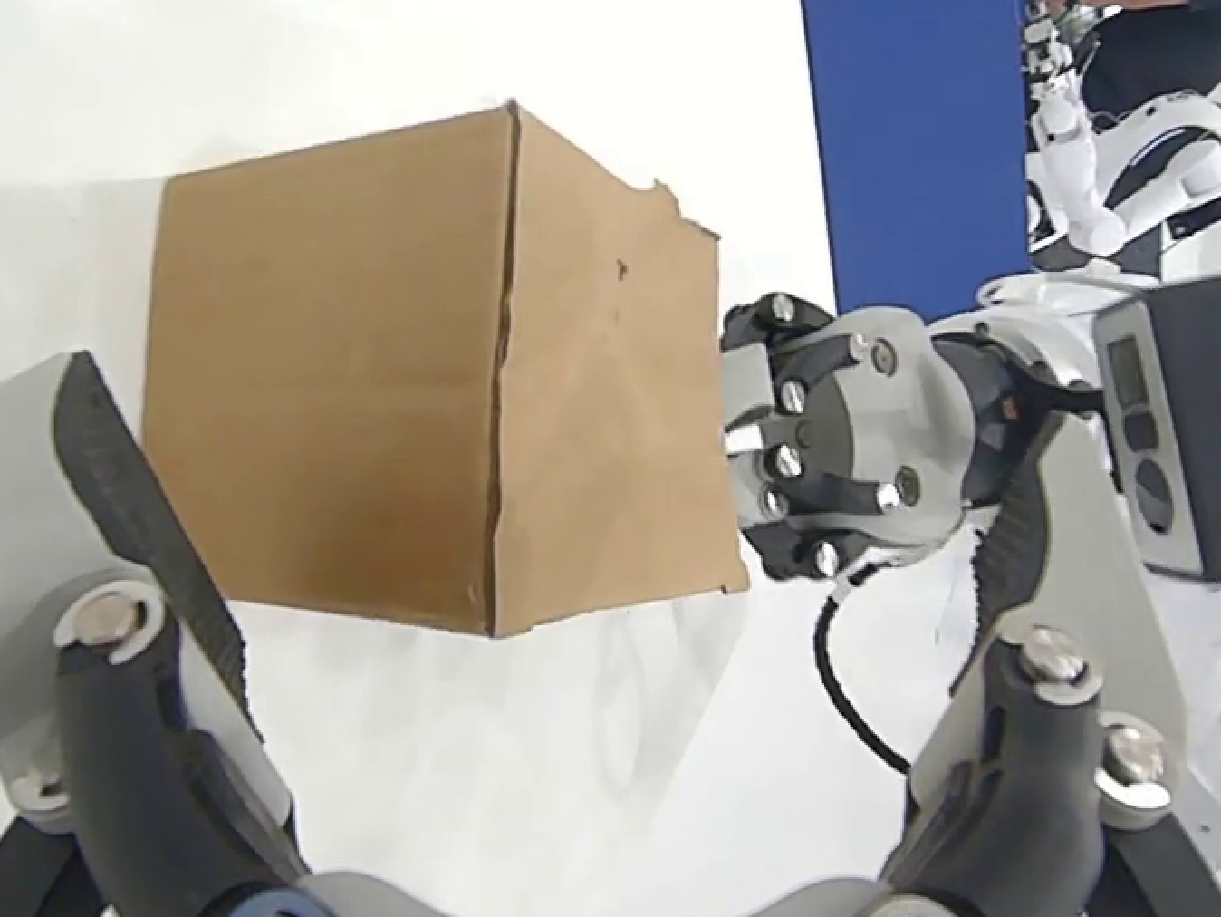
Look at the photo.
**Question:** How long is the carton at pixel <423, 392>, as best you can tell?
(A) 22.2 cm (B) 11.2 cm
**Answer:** B

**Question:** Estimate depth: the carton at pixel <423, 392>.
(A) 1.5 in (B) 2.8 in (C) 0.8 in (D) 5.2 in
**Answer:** D

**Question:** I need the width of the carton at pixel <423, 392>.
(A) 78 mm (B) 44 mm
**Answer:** A

